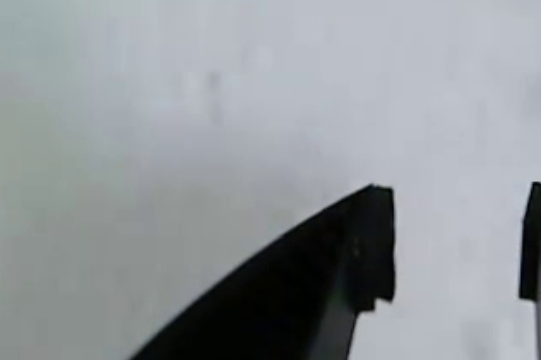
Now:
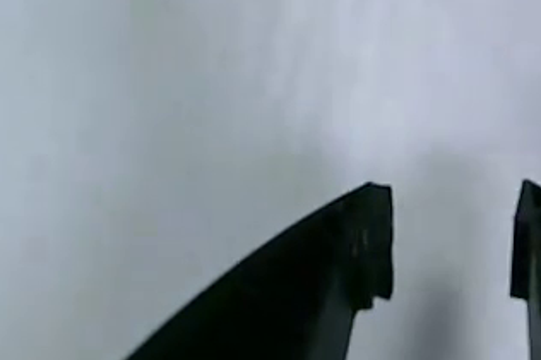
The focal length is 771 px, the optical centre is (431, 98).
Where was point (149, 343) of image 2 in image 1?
on the gripper
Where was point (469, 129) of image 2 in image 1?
out of view
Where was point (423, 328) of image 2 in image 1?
out of view
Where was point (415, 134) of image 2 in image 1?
out of view
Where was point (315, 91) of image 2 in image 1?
out of view
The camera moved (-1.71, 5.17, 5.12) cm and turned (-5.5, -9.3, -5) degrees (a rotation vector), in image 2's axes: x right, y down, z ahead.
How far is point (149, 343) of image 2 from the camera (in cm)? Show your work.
Same point in image 1: it moves with the camera, so can't triangulate
Depth ≈ 9.3 cm
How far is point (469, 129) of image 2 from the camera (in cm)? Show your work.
Same point in image 1: out of view, so can't triangulate
Depth ≈ 15.6 cm
